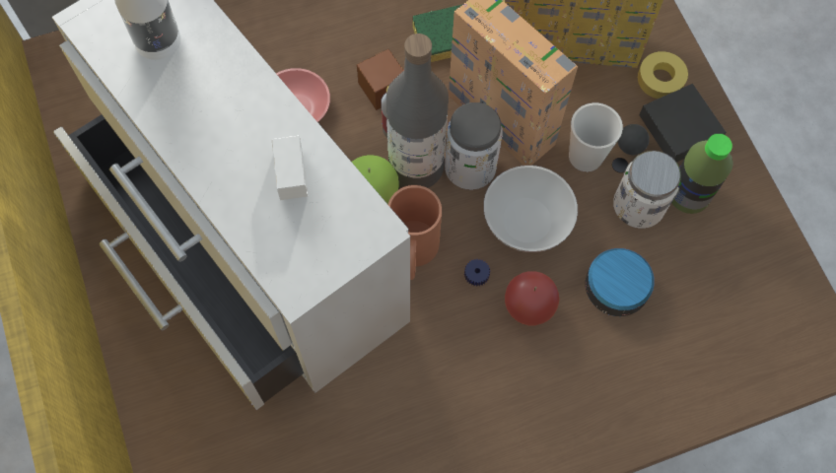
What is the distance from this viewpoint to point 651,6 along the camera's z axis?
132.8 cm

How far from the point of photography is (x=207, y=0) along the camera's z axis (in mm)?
1156

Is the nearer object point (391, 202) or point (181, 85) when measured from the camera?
point (181, 85)

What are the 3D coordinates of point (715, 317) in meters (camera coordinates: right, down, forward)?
(0.387, 0.106, 1.324)

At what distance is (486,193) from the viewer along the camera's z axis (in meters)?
1.337

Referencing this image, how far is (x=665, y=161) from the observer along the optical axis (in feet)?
4.247

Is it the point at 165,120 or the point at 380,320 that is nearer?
the point at 165,120

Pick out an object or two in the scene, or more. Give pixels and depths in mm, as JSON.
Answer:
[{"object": "gear", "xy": [478, 276], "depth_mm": 1327}, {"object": "can", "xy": [619, 282], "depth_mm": 1304}]

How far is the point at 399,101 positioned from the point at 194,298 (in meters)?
0.338

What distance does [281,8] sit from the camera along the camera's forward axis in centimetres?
150.0

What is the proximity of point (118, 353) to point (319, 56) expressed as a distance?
1.655ft

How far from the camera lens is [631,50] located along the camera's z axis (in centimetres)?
142.7

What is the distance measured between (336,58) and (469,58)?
9.60 inches

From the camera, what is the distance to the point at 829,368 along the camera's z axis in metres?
1.300

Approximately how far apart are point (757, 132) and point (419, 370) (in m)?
1.145

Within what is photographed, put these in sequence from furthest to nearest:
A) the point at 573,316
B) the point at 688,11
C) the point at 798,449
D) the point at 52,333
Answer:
the point at 688,11, the point at 798,449, the point at 573,316, the point at 52,333

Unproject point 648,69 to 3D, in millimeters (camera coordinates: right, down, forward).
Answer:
(327, -237, 1443)

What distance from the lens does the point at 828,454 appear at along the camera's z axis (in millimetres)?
1859
